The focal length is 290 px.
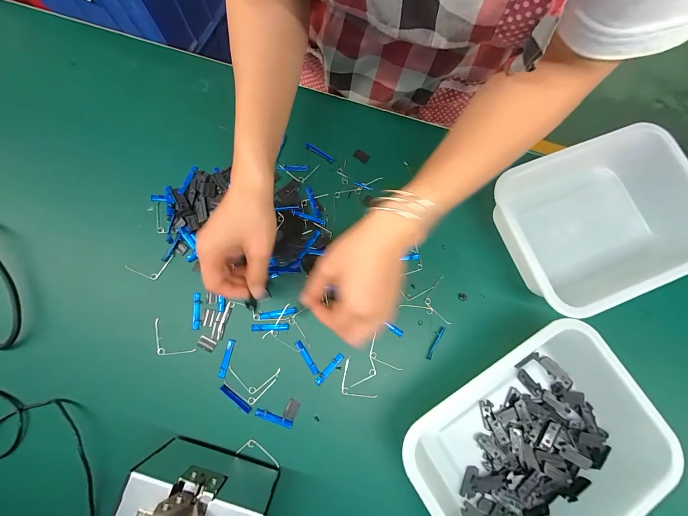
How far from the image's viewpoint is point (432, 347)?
14.29 inches

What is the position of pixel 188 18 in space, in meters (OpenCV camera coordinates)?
(-0.480, -0.737, 0.900)

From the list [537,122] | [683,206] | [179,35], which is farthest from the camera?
[179,35]

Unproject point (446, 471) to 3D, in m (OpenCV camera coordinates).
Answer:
(0.118, 0.245, 0.336)

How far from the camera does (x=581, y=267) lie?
0.39m

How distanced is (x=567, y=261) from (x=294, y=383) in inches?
15.49

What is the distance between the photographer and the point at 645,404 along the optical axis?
0.30 meters

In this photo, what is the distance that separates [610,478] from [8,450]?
0.66 metres

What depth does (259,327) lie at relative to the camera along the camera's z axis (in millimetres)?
359

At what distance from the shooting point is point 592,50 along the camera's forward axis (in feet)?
0.69

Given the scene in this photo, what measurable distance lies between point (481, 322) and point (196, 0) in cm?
122.9

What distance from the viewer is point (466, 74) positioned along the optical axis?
0.37 m

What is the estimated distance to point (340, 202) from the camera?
1.300 ft

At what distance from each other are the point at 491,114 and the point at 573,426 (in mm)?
362

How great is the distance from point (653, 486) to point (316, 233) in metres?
0.44

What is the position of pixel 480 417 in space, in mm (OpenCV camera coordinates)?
(163, 189, 347)

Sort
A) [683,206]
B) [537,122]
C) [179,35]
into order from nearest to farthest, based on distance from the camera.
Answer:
[537,122]
[683,206]
[179,35]

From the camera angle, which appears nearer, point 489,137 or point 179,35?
point 489,137

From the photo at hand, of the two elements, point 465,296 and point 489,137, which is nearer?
point 489,137

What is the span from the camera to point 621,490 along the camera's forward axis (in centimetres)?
29.8

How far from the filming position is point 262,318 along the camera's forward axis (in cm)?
36.2

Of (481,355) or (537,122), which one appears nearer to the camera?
(537,122)

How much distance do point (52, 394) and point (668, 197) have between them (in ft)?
2.58
